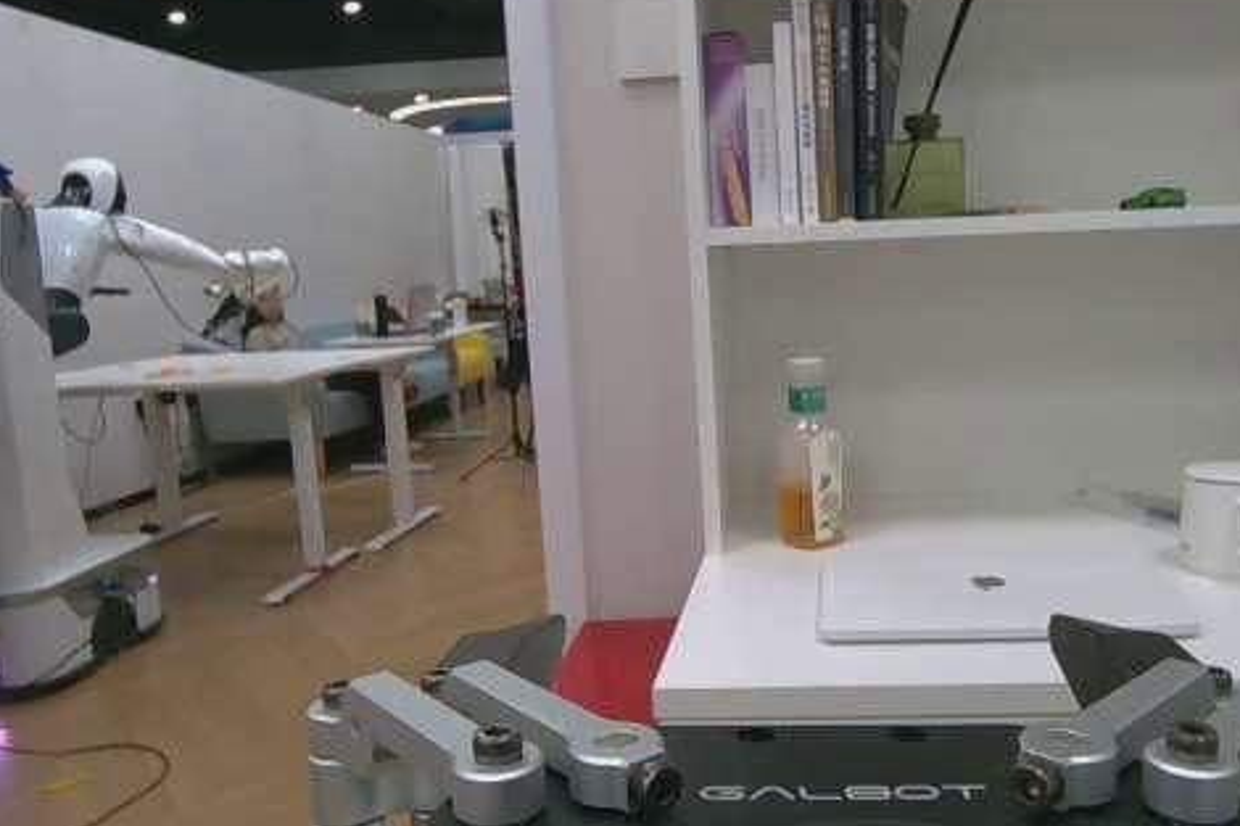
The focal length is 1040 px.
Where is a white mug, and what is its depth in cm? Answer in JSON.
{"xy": [1228, 521], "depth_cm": 95.6}
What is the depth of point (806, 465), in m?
1.106
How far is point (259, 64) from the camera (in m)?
6.434
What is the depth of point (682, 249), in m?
1.318
